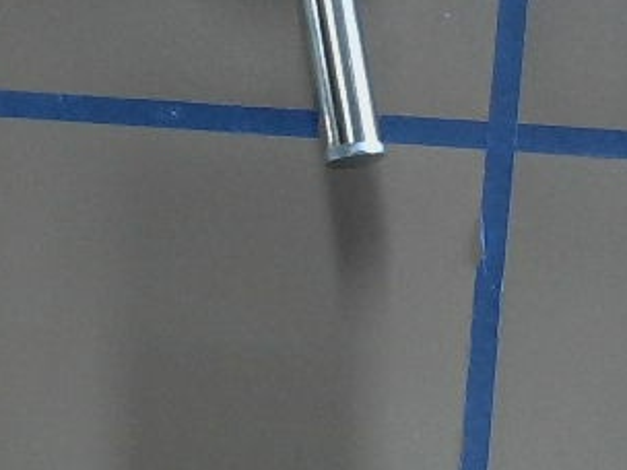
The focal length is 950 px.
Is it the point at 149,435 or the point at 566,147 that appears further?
the point at 149,435

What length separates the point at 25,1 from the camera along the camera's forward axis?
358 mm

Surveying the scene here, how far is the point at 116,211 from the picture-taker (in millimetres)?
354

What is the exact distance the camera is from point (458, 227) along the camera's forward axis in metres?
0.34

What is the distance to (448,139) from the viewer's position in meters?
0.34

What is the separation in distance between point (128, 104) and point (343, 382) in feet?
0.42

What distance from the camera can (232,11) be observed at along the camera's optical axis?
347 mm

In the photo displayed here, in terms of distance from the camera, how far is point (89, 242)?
35.6cm

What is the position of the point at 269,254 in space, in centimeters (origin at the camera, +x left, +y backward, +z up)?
(1.6, -34.6, -0.7)

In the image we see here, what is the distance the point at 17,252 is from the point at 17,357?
39 millimetres

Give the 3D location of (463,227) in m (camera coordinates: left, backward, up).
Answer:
(-0.053, -0.335, 0.003)

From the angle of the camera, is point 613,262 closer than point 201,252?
Yes

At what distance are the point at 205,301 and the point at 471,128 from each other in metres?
0.11

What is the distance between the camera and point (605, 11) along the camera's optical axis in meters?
0.33

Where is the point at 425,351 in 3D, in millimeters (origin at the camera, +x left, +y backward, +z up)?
(-40, -337, -42)

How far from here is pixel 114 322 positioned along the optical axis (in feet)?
1.16

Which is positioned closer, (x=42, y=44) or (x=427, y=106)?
(x=427, y=106)

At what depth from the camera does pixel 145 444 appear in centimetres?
35.3

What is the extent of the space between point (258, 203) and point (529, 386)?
0.382ft

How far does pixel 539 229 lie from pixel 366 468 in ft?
0.35
